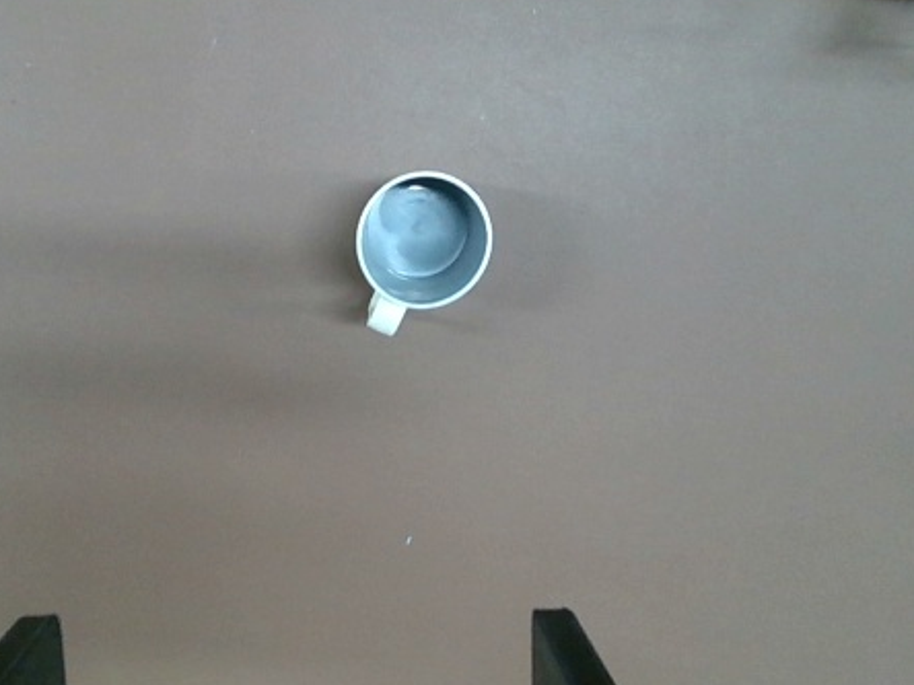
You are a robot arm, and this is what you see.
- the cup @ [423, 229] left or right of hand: Right
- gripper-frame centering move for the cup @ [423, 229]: Right: 3 in, up: 3 in
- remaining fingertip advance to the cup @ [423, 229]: 17 in
